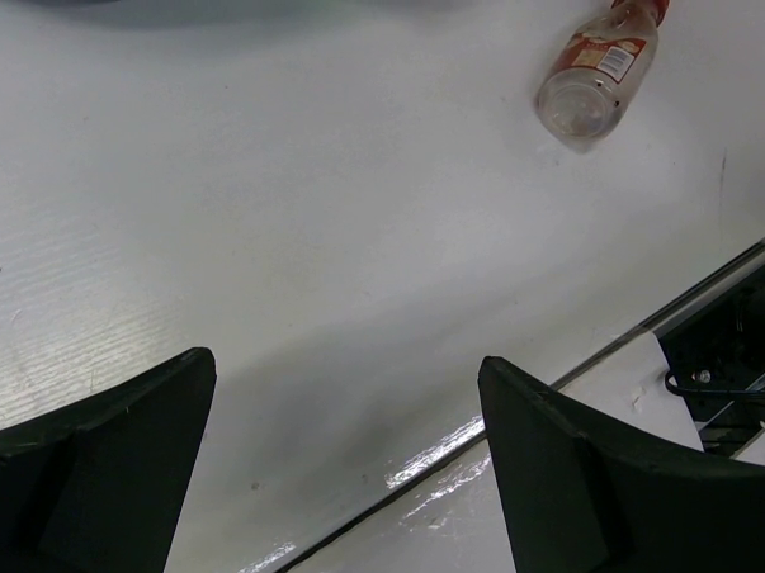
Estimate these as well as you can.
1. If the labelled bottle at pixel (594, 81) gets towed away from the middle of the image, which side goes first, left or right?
Right
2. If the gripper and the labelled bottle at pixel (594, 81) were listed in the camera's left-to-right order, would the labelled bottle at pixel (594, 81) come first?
No
